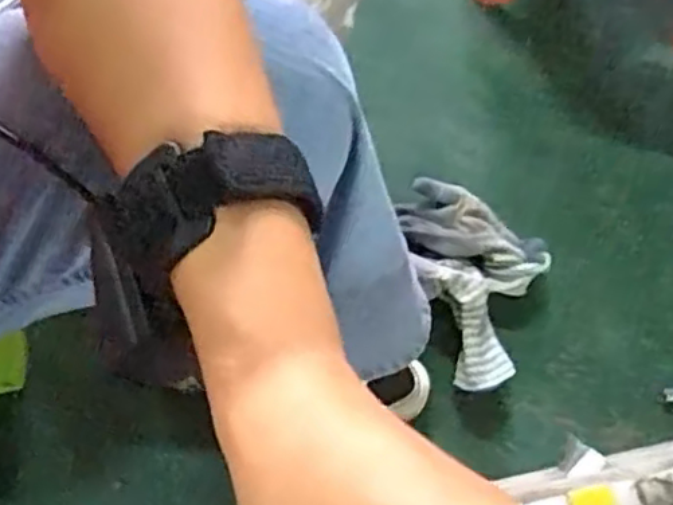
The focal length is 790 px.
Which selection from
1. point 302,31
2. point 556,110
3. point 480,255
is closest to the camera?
point 302,31

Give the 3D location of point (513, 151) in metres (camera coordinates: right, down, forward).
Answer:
(0.184, -0.105, 0.901)

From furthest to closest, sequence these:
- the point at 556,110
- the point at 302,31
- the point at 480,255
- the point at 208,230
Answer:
the point at 556,110, the point at 480,255, the point at 302,31, the point at 208,230

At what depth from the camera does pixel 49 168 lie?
323mm

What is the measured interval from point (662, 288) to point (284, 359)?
2.417 ft

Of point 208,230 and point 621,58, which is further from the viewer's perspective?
point 621,58

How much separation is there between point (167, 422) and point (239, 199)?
1.815ft

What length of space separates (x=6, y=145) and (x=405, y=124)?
60.5 centimetres

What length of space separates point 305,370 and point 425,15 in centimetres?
78.3

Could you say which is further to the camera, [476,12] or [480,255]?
[476,12]

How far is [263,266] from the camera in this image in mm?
228

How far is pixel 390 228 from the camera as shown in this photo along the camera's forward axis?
0.46m

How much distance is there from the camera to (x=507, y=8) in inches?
36.91

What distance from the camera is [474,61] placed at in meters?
0.93

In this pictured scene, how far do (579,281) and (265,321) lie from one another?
69.4cm

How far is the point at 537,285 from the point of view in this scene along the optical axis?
807 millimetres

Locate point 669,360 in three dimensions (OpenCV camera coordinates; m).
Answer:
(0.326, 0.111, 0.835)

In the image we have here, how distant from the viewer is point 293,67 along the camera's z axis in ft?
1.09

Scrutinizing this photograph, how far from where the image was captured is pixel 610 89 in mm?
937

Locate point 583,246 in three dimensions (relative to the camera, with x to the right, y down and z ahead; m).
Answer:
(0.252, -0.002, 0.874)

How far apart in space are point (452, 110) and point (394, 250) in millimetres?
458

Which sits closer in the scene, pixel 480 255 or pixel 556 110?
pixel 480 255

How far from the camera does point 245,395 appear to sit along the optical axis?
0.680ft
